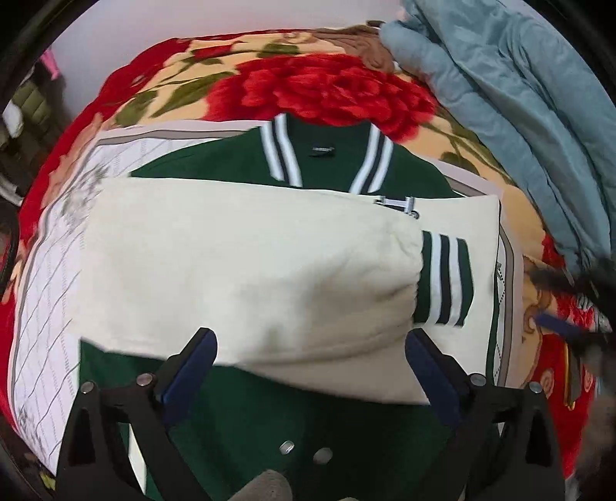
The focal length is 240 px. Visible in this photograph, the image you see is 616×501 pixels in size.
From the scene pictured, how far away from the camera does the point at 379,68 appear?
430 mm

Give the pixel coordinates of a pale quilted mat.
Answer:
(50, 308)

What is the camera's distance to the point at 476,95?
31.6 centimetres

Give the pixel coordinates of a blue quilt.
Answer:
(520, 96)

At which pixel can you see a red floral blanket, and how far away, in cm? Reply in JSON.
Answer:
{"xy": [327, 89], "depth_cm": 37.5}

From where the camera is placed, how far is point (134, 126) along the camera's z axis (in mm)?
327

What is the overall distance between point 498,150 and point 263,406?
22.25 inches

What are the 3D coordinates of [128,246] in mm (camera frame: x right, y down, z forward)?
(-200, -20, 200)

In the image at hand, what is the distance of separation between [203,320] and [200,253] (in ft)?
0.20

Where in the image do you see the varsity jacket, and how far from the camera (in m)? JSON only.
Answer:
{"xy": [239, 162], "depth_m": 0.258}

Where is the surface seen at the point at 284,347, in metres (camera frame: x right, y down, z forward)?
(-0.022, 0.065, 0.180)

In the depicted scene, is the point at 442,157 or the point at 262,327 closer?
the point at 262,327

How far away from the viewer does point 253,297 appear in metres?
0.19

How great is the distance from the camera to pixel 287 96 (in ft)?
1.18

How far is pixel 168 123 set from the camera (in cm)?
32.8

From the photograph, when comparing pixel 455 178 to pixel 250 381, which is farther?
pixel 455 178

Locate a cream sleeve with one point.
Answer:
(246,270)

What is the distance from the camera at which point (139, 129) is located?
1.059ft

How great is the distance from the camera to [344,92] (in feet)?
1.23

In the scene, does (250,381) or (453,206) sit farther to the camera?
(453,206)

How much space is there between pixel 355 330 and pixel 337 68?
565 mm
